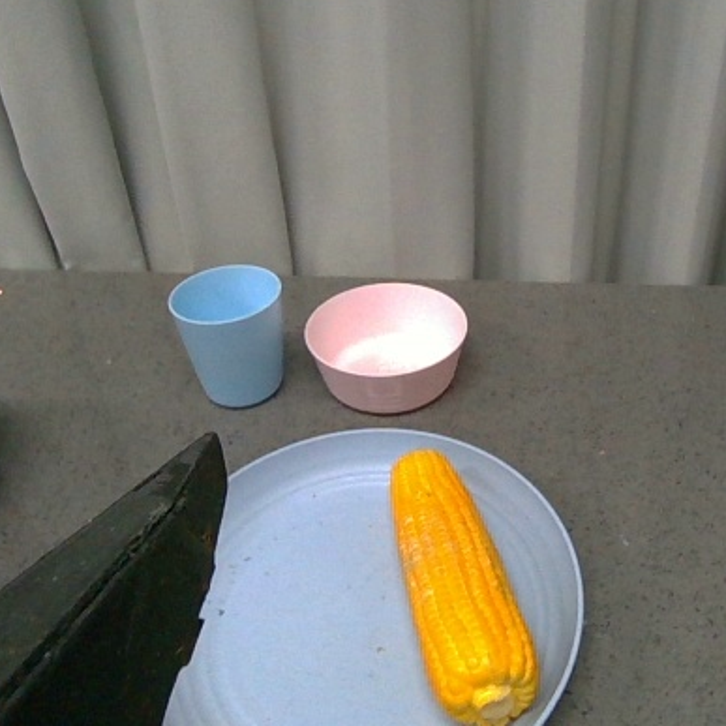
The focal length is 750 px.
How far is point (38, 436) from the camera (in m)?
0.521
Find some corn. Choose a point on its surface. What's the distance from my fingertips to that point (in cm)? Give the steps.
Where the fingertips would meet: pixel (517, 453), depth ~ 10.0 cm
Corn: pixel (462, 586), depth ~ 35.5 cm
Ahead = object depth - fingertip depth = 35.5 - 10.0 = 25.5 cm
Right of the fingertips ~ -0.6 cm
Down from the fingertips ~ 12.1 cm
Total distance = sqrt(ahead**2 + right**2 + down**2) = sqrt(25.5**2 + (-0.6)**2 + 12.1**2) = 28.2 cm
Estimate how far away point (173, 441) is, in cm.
51.5
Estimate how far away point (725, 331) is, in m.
0.623
